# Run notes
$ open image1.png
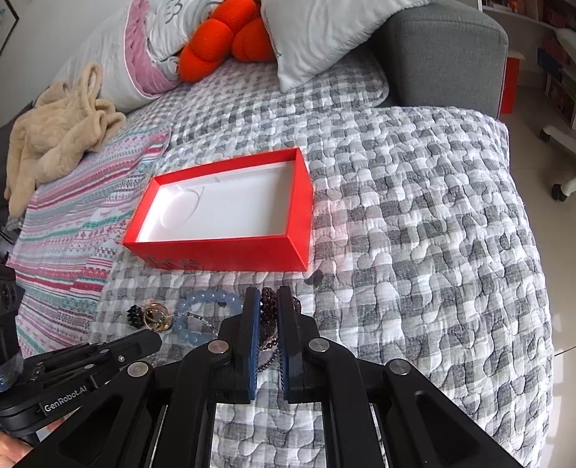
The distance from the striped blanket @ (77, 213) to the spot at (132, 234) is 0.525 m.
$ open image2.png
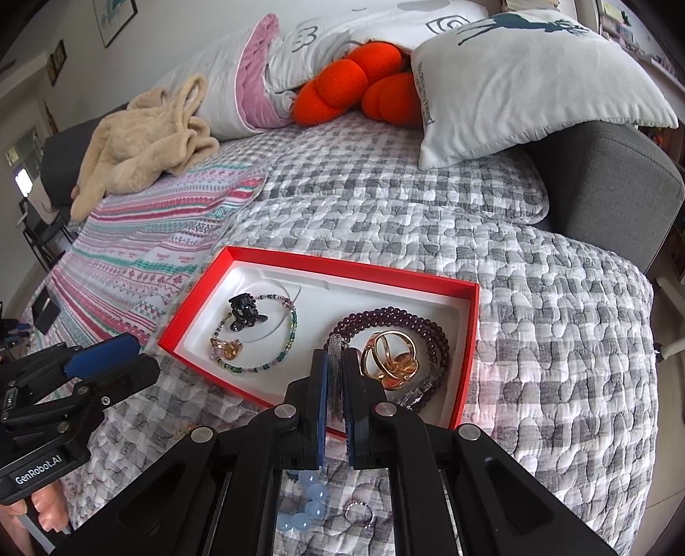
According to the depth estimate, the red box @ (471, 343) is 0.112 m from the camera.
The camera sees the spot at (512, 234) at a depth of 0.232 m.
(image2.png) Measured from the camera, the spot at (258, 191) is 0.398 m away.
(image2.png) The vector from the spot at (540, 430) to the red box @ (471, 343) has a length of 0.094 m.
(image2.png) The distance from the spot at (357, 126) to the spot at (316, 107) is 0.114 m.
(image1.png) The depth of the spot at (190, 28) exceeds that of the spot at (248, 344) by 0.526 m.
